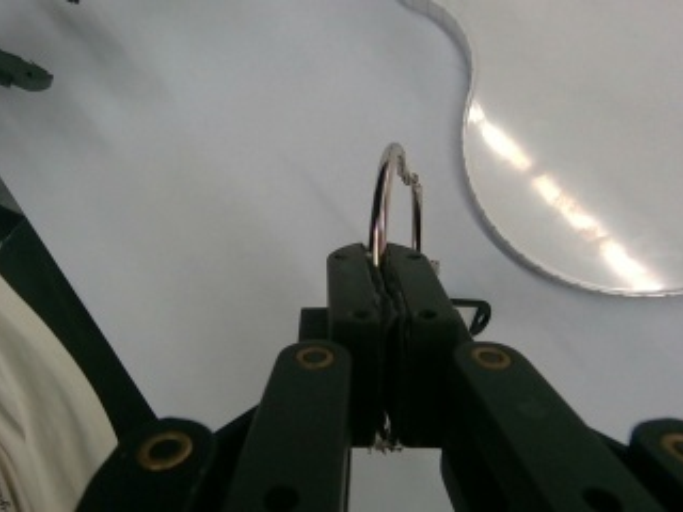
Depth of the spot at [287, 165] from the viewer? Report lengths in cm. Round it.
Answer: 29cm
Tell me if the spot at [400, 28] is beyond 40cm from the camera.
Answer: No
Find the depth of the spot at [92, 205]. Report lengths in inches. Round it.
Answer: 13in
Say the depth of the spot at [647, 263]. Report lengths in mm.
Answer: 229mm
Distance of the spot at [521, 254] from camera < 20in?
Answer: Yes
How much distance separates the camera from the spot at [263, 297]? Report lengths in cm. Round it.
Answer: 29cm
